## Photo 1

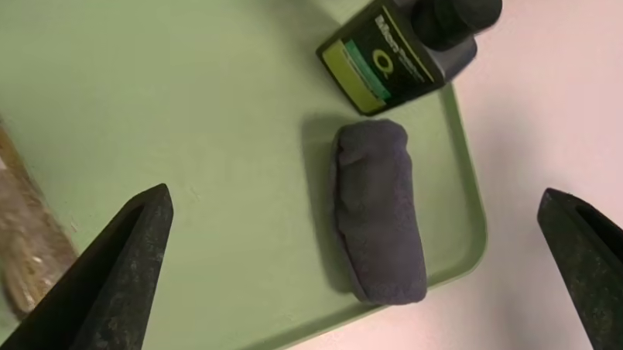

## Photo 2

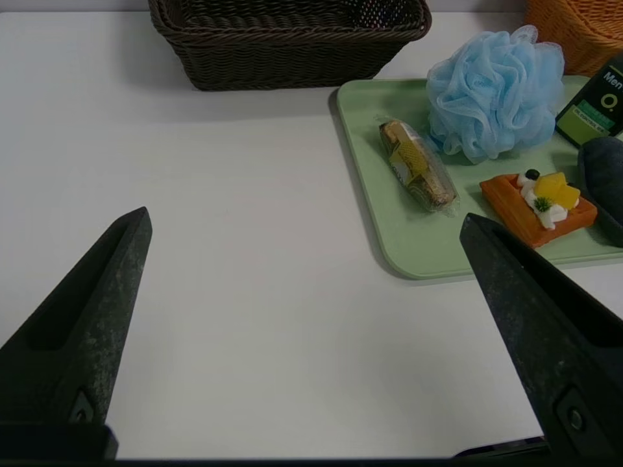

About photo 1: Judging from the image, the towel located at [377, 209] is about 12.3 cm long.
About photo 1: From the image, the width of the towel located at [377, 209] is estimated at 5.6 cm.
